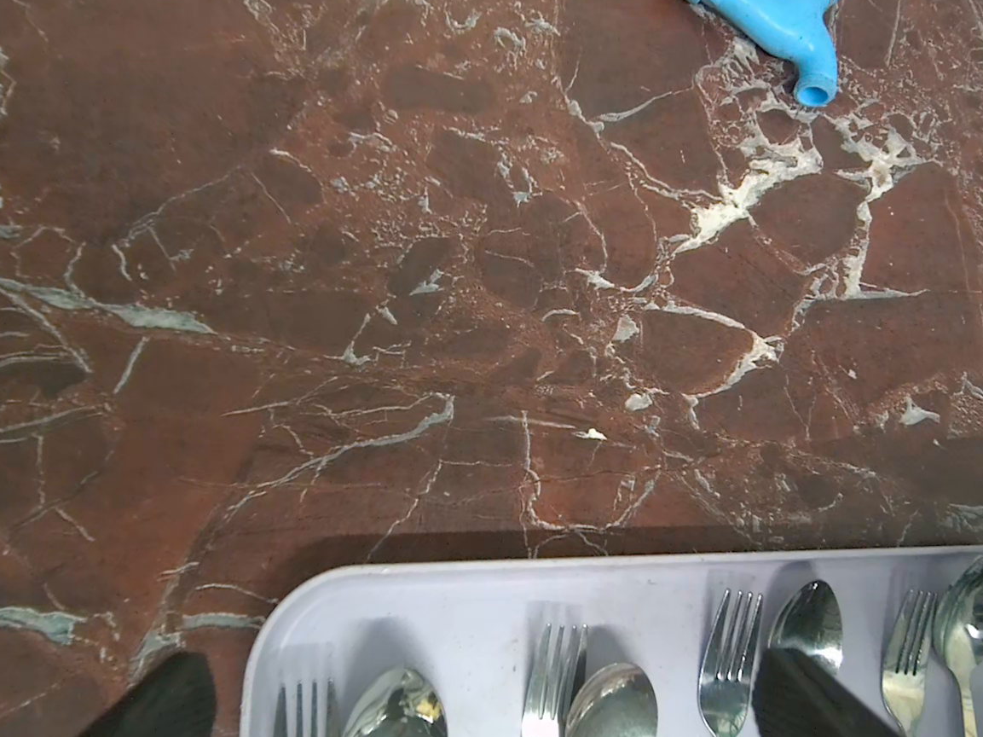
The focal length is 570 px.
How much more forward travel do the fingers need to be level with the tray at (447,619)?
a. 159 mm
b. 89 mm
b. 89 mm
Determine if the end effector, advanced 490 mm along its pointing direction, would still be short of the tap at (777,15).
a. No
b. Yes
a. No
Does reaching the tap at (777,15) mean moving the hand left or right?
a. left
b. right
b. right
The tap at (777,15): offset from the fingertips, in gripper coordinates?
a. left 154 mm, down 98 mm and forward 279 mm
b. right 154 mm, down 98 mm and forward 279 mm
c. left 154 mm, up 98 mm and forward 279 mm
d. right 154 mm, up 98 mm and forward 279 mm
d. right 154 mm, up 98 mm and forward 279 mm
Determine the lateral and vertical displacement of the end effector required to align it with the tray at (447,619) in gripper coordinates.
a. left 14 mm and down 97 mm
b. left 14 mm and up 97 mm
a. left 14 mm and down 97 mm
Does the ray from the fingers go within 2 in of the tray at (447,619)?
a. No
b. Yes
a. No
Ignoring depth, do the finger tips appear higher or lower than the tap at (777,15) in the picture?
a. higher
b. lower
b. lower
